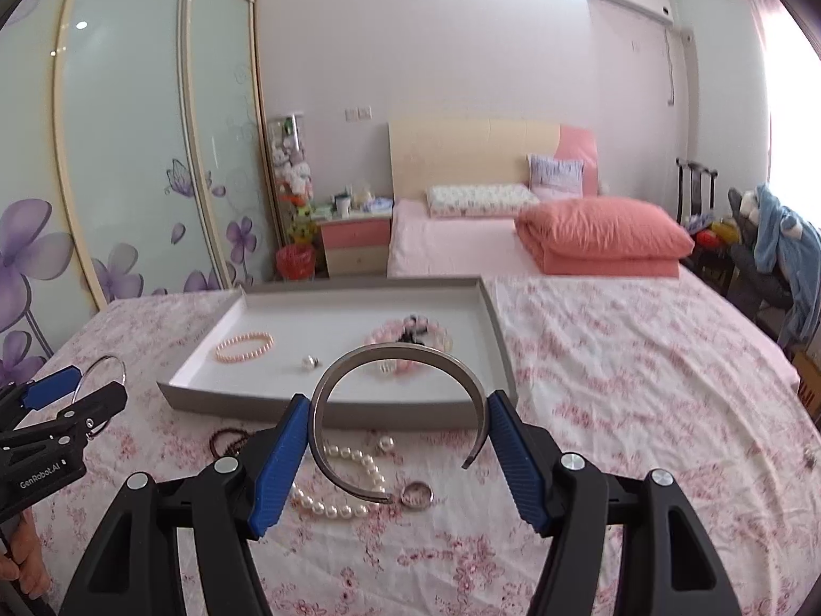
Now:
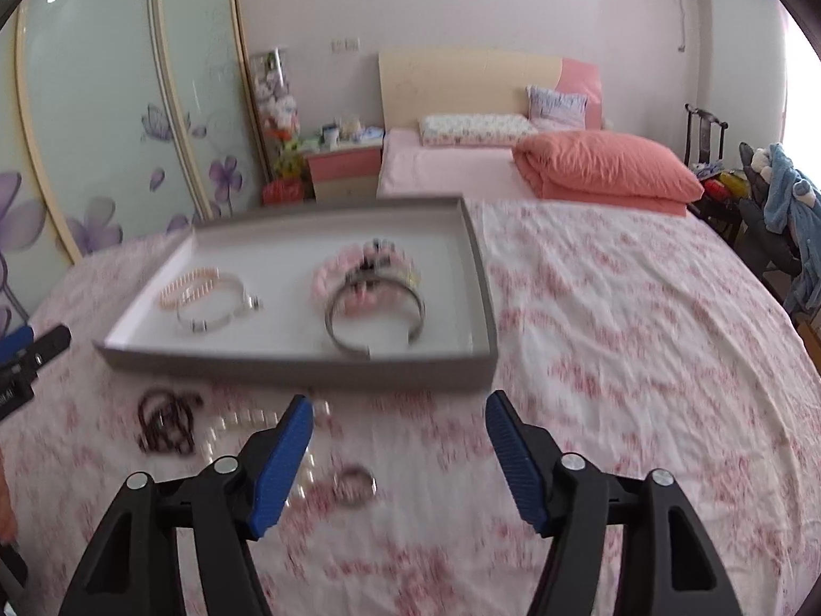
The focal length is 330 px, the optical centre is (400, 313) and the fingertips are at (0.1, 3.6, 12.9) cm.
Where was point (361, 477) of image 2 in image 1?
[421, 490]
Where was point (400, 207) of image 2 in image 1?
[428, 286]
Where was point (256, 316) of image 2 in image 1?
[315, 372]
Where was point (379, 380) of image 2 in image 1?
[426, 421]
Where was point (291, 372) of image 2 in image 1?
[351, 415]
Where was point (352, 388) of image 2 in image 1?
[407, 429]
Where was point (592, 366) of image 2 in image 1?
[587, 406]
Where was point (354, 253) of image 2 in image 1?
[396, 326]
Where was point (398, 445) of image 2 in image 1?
[446, 467]
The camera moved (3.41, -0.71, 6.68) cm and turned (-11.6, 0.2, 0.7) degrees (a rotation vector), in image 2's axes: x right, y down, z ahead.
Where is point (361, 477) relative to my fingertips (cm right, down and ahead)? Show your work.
Match in image 1: (421, 490)
Lens distortion: too large to triangulate
Estimated depth: about 15.2 cm
Right of the camera: about -2.0 cm
Down from the camera: about 8.3 cm
Offset = (right, down, depth) - fingertips = (-2.0, 8.3, 15.2) - (0.1, 3.6, 12.9) = (-2.1, 4.7, 2.3) cm
If I closed now, would that point be between the fingertips? no
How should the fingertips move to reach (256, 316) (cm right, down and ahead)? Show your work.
Match in image 1: (315, 372)
Lens distortion: too large to triangulate
Estimated depth: about 25.0 cm
Right of the camera: about -11.7 cm
Down from the camera: about 0.2 cm
Offset = (right, down, depth) - fingertips = (-11.7, 0.2, 25.0) - (0.1, 3.6, 12.9) = (-11.8, -3.4, 12.1) cm
If I closed now, would that point be between the fingertips? no
